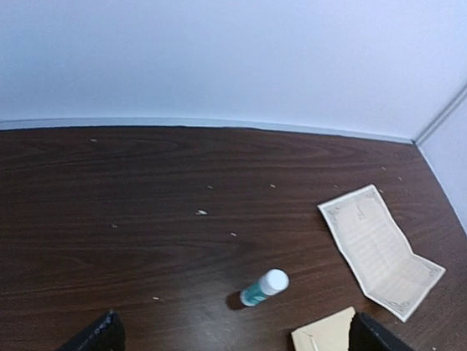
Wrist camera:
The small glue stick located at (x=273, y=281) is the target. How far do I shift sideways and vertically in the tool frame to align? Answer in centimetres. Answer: Aligning the claw with the small glue stick located at (x=273, y=281) in the gripper's own frame takes 3.9 centimetres to the right and 12.3 centimetres down.
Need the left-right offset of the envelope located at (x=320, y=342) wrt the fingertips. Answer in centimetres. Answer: Roughly 11.9 centimetres to the right for the envelope located at (x=320, y=342).
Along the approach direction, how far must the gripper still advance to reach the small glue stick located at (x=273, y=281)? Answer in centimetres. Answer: It's 15.4 centimetres.
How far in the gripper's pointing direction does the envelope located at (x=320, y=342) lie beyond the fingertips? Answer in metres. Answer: Approximately 0.159 metres.
